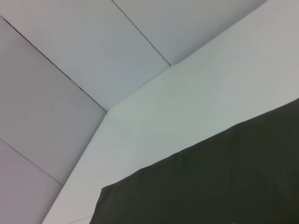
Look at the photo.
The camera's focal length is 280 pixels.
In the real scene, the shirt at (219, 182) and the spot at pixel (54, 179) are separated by 28.5 in, point to point.
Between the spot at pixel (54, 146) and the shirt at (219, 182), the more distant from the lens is the spot at pixel (54, 146).
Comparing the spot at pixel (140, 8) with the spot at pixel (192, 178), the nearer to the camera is the spot at pixel (192, 178).
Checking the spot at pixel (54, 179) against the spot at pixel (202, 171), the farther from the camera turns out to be the spot at pixel (54, 179).
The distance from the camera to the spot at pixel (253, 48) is 25.7 in.
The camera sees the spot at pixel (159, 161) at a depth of 23.8 in.
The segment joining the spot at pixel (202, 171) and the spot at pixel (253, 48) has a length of 13.3 in.
